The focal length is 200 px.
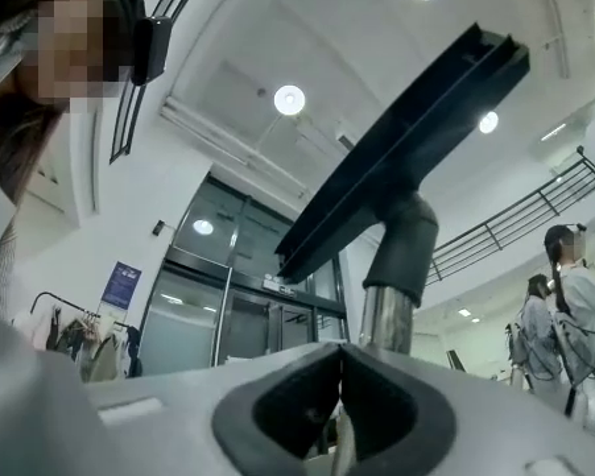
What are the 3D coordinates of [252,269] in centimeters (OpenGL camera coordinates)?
(-78.4, -54.1, -345.7)

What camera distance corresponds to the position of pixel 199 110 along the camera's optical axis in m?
3.775

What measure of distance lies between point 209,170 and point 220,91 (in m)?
1.635

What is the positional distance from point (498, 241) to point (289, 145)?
16.848ft

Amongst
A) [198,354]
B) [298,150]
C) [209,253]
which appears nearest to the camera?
[198,354]

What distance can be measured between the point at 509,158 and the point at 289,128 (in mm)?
5890

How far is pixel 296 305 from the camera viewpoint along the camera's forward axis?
351.7cm

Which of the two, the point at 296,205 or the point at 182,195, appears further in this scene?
the point at 296,205

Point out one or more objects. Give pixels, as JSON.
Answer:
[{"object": "floor nozzle", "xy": [407, 153]}, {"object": "ceiling", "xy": [354, 29]}]

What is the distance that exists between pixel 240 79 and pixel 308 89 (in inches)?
52.62

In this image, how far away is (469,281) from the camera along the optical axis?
3.154 m

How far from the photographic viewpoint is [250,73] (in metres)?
3.278

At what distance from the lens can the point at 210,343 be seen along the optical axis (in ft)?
7.875

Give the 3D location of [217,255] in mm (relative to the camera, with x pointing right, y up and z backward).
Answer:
(-1306, -269, -3206)

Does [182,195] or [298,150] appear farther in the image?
[298,150]

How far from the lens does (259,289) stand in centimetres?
317.8

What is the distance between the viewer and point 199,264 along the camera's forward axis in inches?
110.58

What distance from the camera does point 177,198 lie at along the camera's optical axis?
2880 mm
